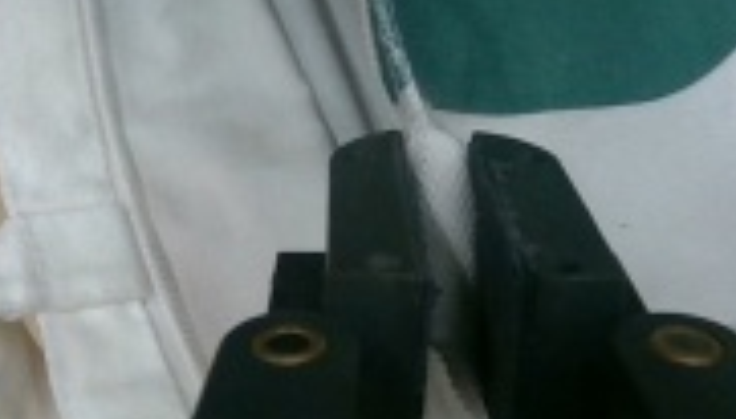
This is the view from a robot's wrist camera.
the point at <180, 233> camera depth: 21.5 cm.
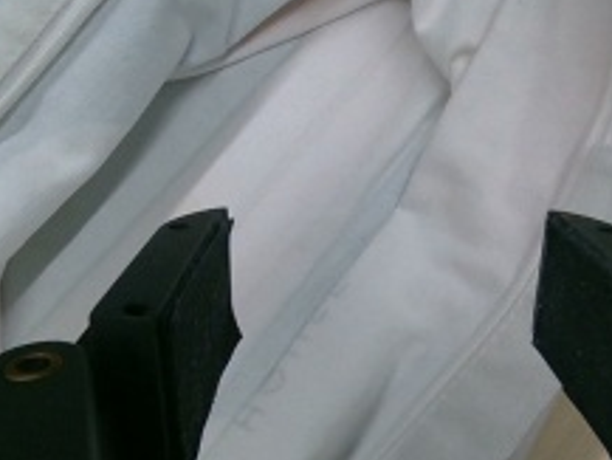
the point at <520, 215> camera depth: 17.9 cm.
